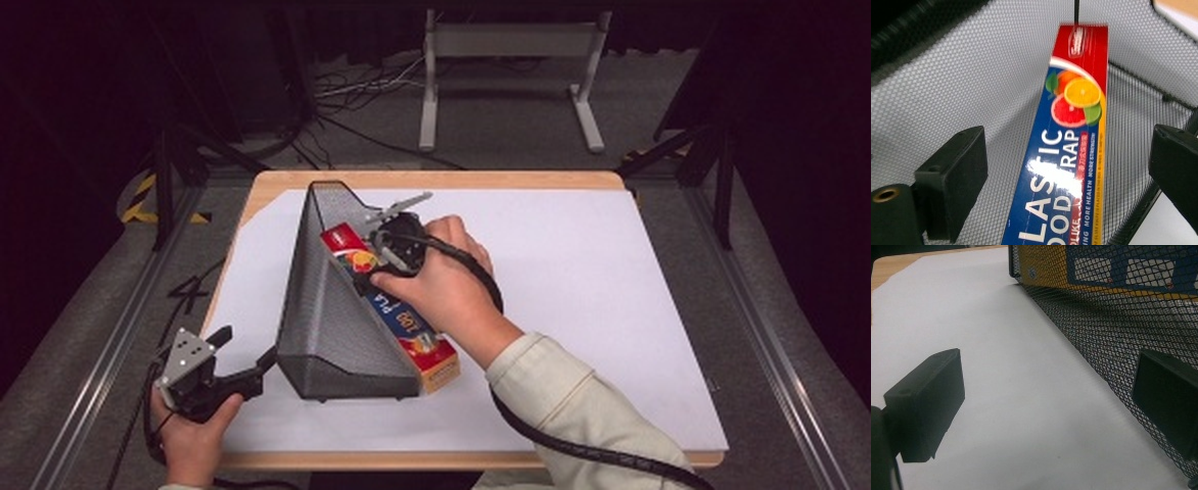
Between the box at (1075, 96) and the spot at pixel (877, 128), which is nearer the lens? -> the box at (1075, 96)
What is the depth value of the spot at pixel (1166, 150) in cm? -> 8.3 cm
Tell me how far it is between the spot at pixel (1172, 181) and the box at (1075, 96). Measure in cm. -> 10.3 cm
Find the distance between the spot at pixel (1193, 147) and the camera. Measure in cm. -> 7.1 cm
What is the depth value of the spot at pixel (1094, 162) in cm? -> 13.9 cm
What distance separates the spot at pixel (1172, 235) from the spot at pixel (1193, 147) in cm? -> 17.7 cm
What distance separates the spot at pixel (1172, 235) from the camera in cm? -> 19.8 cm
So is the spot at pixel (1172, 181) further from the camera than 3.3 cm, would you say? -> yes
